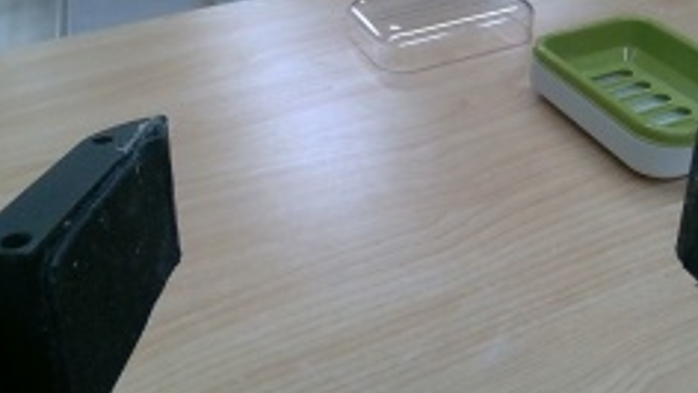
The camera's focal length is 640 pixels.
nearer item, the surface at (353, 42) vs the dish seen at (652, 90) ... The dish seen at (652, 90)
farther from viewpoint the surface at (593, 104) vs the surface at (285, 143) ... The surface at (285, 143)
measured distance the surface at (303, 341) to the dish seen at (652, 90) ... 258 millimeters
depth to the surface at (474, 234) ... 328 millimeters
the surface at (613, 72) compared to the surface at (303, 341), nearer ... The surface at (303, 341)
